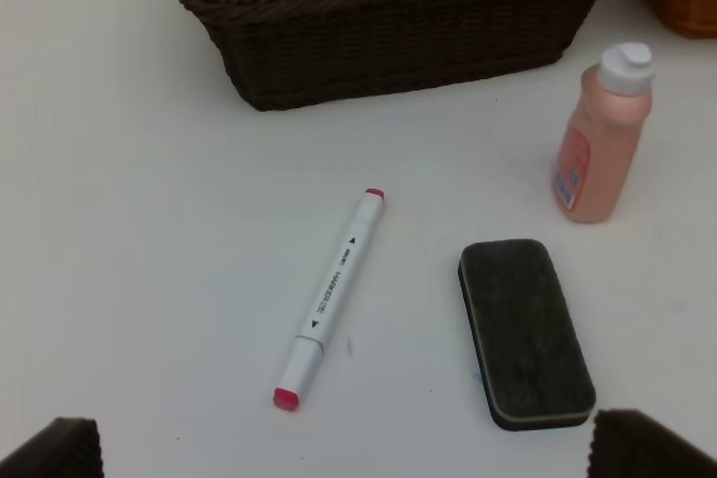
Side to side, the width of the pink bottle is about 3.9 centimetres.
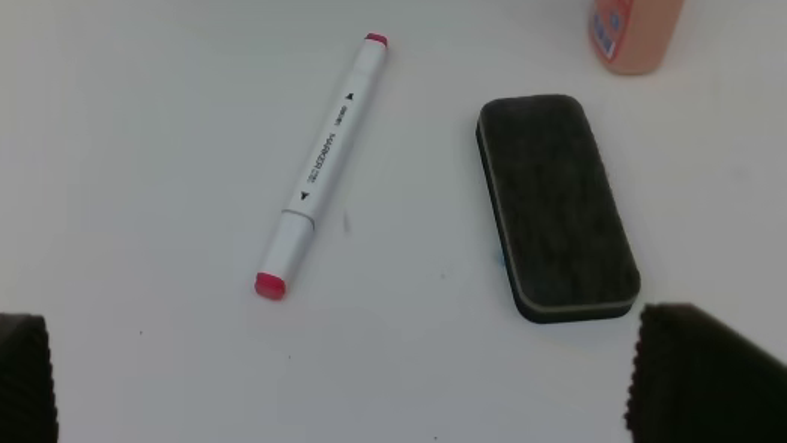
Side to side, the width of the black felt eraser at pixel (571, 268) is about 5.2 centimetres.
